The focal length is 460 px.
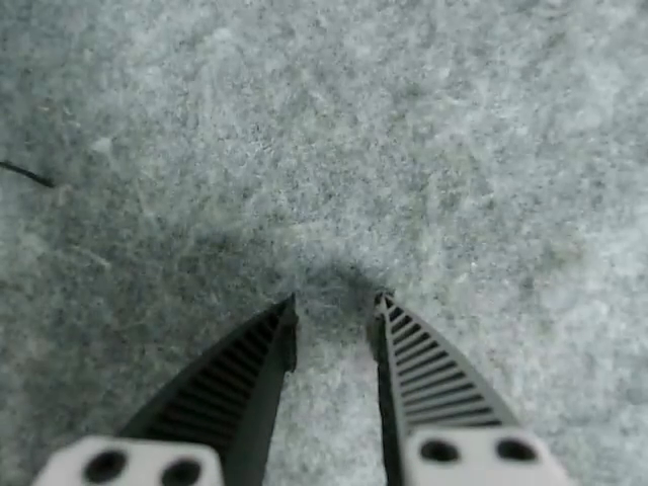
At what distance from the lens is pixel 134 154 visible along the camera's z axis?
138 millimetres

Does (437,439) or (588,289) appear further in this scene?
(588,289)

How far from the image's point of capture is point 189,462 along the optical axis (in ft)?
0.236

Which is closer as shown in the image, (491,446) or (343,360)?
(491,446)

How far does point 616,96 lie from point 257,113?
109mm

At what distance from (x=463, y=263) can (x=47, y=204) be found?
125mm

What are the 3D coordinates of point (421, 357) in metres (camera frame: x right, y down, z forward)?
(0.022, 0.025, 0.101)

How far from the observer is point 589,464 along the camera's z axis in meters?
0.131

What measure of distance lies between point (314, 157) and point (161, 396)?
0.258 ft

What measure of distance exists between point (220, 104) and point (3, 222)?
0.241 feet

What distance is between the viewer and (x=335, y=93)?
13.9 centimetres

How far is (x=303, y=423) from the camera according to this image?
132 mm

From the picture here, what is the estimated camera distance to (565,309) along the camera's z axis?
0.440ft

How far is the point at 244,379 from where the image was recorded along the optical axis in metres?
0.099

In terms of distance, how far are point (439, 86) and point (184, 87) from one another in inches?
3.05

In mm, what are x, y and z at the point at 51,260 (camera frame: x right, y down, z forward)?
(-81, 5, 136)

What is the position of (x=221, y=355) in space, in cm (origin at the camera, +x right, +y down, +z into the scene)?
(-2.3, 2.6, 10.5)

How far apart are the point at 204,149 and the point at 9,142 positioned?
5.9 cm

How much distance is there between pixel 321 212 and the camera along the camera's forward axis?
5.36 inches

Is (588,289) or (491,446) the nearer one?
(491,446)

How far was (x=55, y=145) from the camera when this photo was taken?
138 mm
